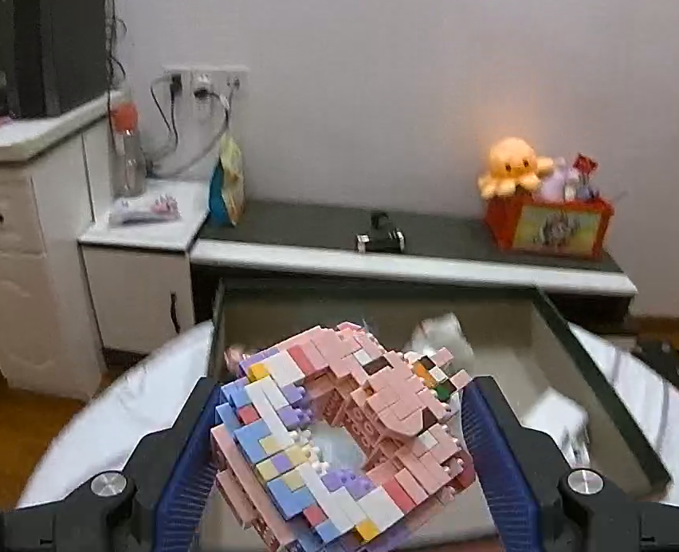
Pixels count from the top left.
is pixel (x=21, y=311) nearer to camera compared to pixel (x=484, y=109)
Write 1 for yes and 0 for no. Answer: 1
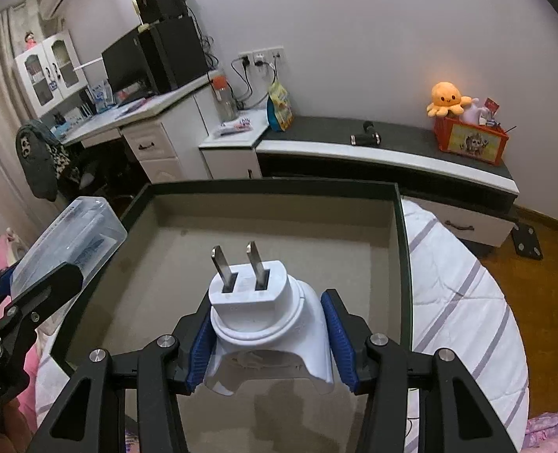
is pixel (x=363, y=337) nearer to camera compared to pixel (x=244, y=73)
Write 1 for yes and 0 for no. Answer: 1
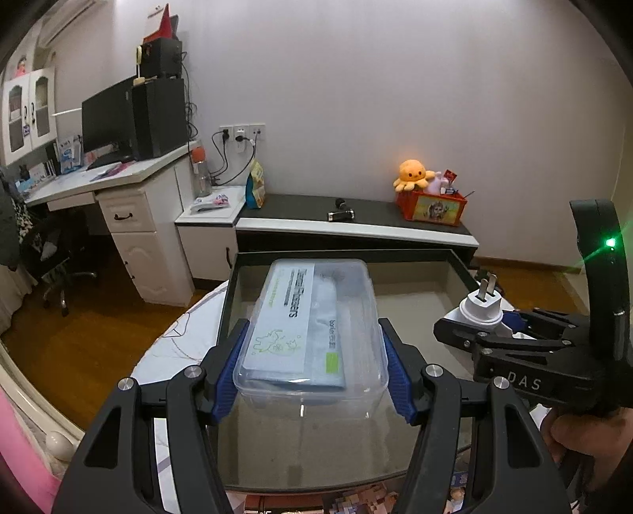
is pixel (x=251, y=420) nearer to camera compared to pixel (x=188, y=203)
Write 1 for yes and 0 for no. Answer: 1
